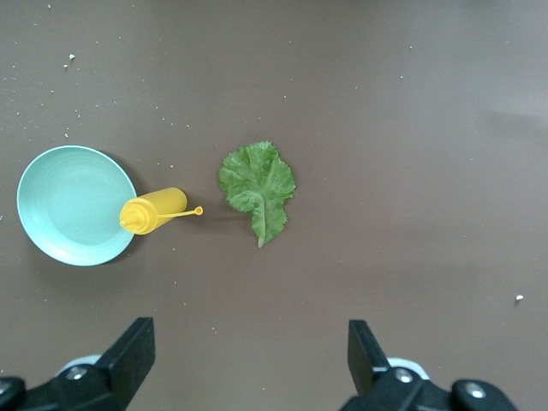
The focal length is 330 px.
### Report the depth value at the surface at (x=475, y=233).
approx. 56 cm

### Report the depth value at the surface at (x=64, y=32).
approx. 51 cm

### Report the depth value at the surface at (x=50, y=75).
approx. 52 cm

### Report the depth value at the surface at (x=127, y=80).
approx. 52 cm

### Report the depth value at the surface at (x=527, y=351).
approx. 60 cm

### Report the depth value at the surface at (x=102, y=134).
approx. 54 cm

